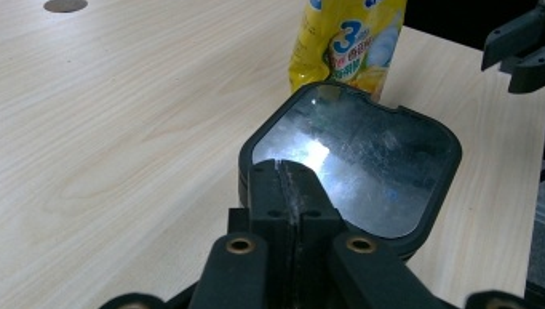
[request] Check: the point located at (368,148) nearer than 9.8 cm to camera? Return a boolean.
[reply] false
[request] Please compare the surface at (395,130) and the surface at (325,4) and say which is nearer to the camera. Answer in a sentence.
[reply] The surface at (395,130) is nearer.
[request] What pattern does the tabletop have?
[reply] It has a pale wood-grain pattern.
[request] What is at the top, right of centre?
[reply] A yellow plastic packet
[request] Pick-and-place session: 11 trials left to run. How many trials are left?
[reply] 11 trials
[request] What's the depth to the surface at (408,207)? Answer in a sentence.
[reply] That's 10.7 cm.
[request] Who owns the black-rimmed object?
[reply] Can't tell from the photo
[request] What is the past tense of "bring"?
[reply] Brought
